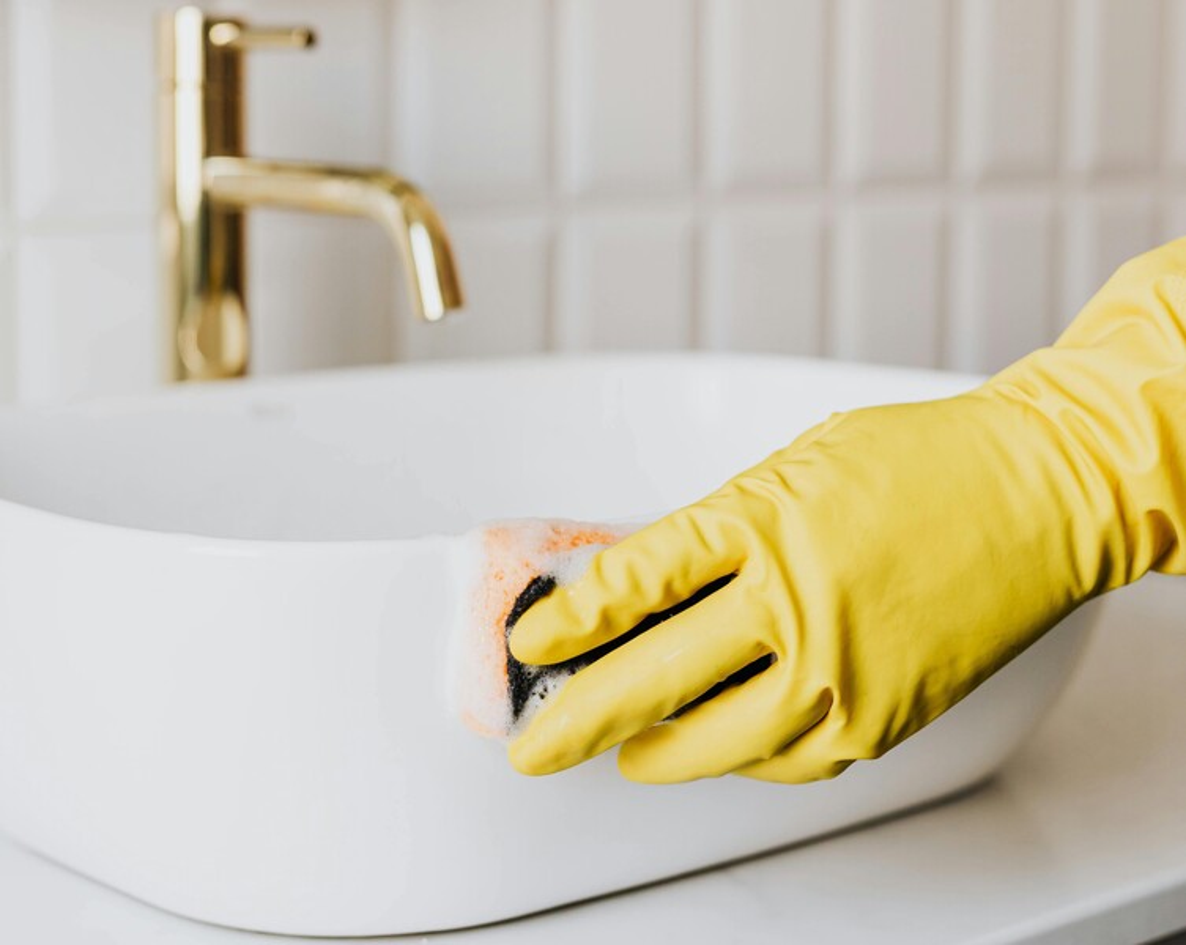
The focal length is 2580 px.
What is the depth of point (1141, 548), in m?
0.871
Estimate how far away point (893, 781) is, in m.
0.913
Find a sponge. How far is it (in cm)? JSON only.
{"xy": [509, 599], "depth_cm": 78.7}
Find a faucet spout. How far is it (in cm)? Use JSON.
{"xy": [353, 200], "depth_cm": 120.1}
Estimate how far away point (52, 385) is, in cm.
132.4
